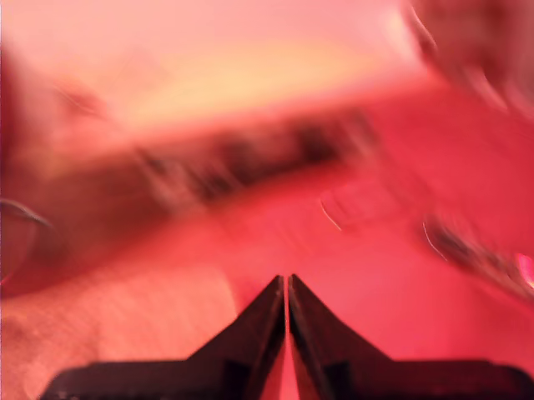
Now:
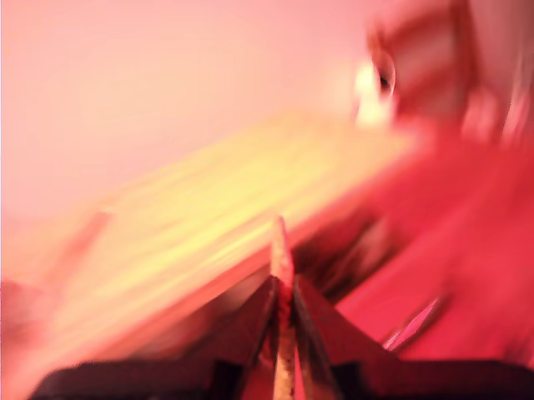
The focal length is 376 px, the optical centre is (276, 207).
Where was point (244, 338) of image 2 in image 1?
on the gripper
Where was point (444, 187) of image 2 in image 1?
[431, 109]
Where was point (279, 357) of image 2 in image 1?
moved
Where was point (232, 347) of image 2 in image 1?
on the gripper
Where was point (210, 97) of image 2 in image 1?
out of view
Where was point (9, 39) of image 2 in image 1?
out of view
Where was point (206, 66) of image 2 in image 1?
out of view
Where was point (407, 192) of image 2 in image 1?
[399, 105]
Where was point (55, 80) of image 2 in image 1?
out of view
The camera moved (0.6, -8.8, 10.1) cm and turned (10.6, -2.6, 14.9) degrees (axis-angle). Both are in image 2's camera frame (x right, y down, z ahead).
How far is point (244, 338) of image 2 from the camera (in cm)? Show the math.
In image 1: it moves with the camera, so can't triangulate
Depth by eye: about 8.9 cm
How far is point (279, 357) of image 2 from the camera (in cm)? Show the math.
In image 1: it moved, so can't triangulate
Depth by eye: about 11.6 cm
